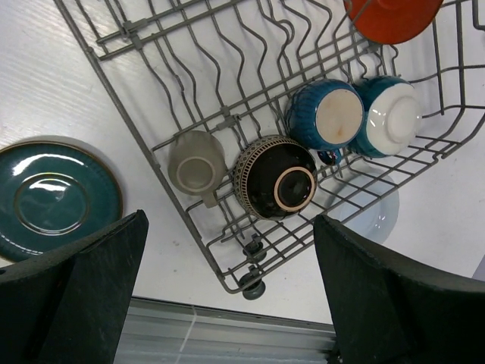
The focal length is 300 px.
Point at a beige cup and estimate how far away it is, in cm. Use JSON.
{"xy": [198, 168], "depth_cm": 30.4}
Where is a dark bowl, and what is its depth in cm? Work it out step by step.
Location: (275, 171)
Endpoints: (270, 219), (280, 135)
Size in pixels = √((280 - 270)² + (219 - 135)²) = 85 px
Actual size ≈ 10.3 cm
Depth = focal length × actual size / size in pixels = 300 × 10.3 / 85 = 36.4 cm
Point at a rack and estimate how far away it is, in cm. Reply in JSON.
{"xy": [260, 62], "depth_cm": 35.4}
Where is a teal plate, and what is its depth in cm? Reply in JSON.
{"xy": [59, 195], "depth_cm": 31.3}
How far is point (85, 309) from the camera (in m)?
0.092
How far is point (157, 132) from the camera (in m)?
0.337
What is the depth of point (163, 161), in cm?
34.9
